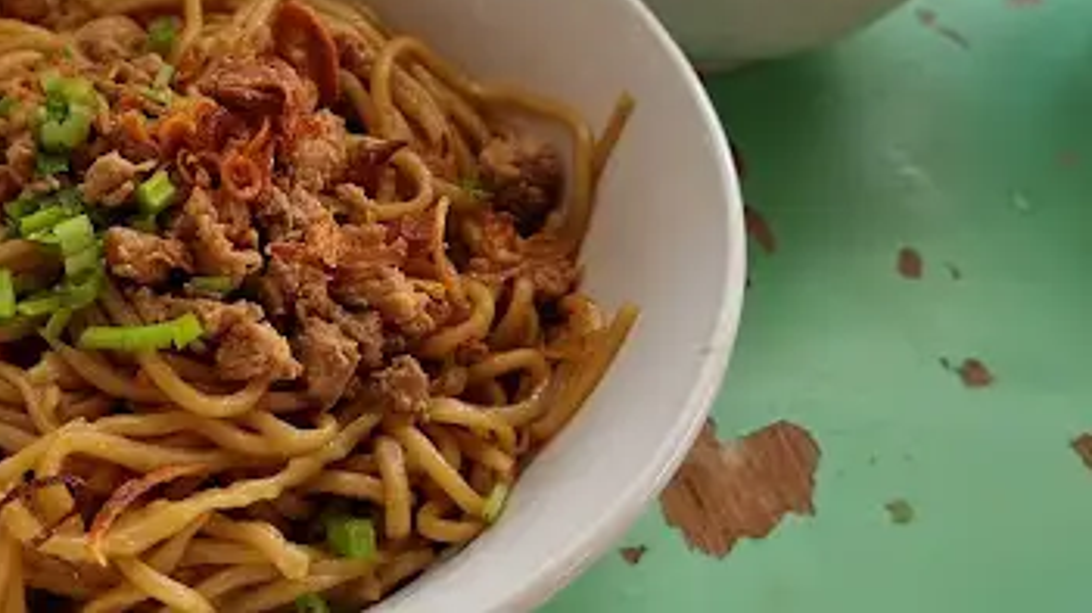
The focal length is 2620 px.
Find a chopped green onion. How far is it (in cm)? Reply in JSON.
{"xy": [144, 337], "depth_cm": 42.4}
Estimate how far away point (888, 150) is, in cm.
52.5
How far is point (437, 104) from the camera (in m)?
0.48
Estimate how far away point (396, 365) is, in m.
0.43
